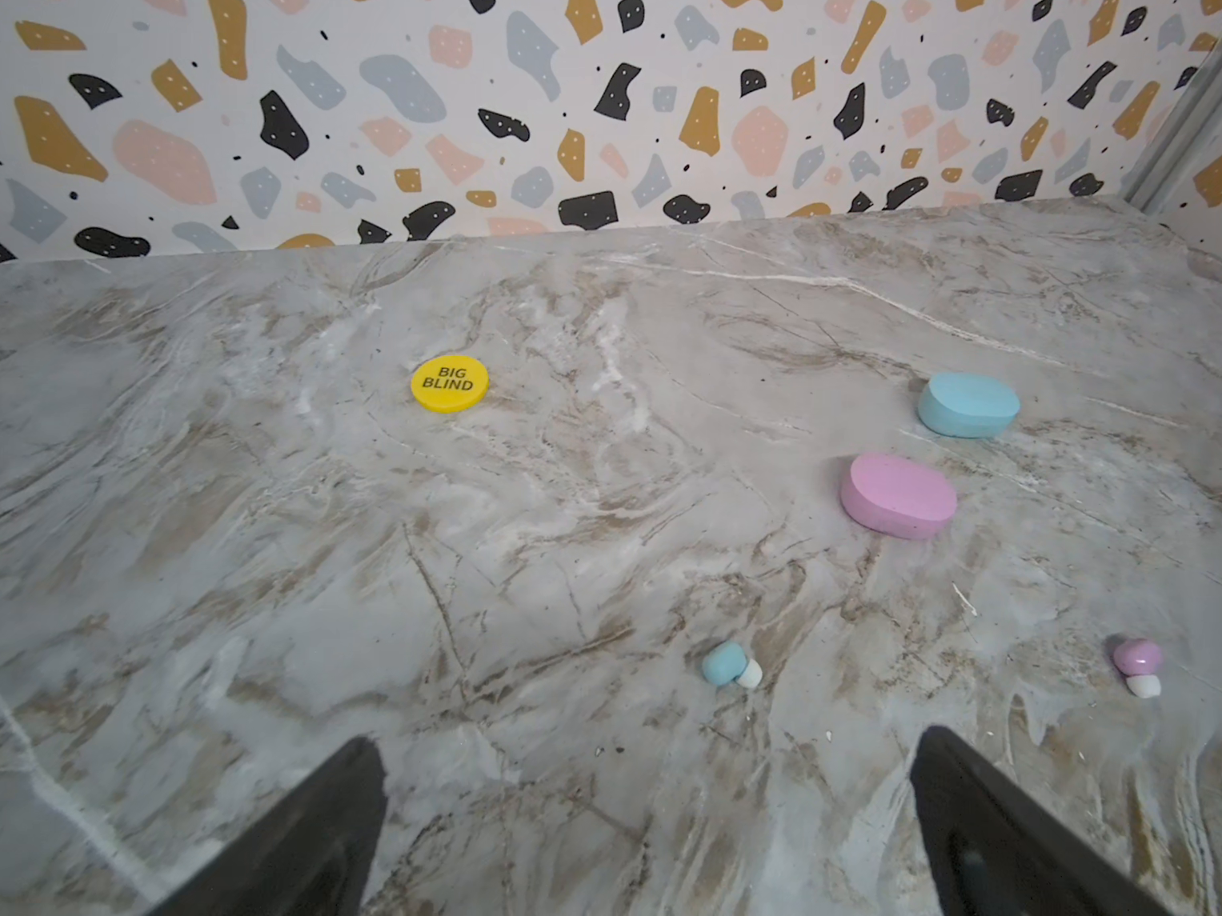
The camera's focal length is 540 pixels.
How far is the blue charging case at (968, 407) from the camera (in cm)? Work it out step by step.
Physical size ≈ 4.3 cm
Opposite edges: (966, 436), (971, 374)
Size in the image = √((971 - 966)² + (436 - 374)²) = 62 px
Depth = focal length × physical size / size in the image = 540 × 4.3 / 62 = 37.5 cm
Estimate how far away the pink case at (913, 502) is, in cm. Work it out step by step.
Physical size ≈ 6.0 cm
Opposite edges: (844, 479), (952, 515)
Size in the image = √((952 - 844)² + (515 - 479)²) = 114 px
Depth = focal length × physical size / size in the image = 540 × 6.0 / 114 = 28.4 cm
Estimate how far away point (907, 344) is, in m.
0.43
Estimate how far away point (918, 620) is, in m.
0.28
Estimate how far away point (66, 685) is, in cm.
23.7
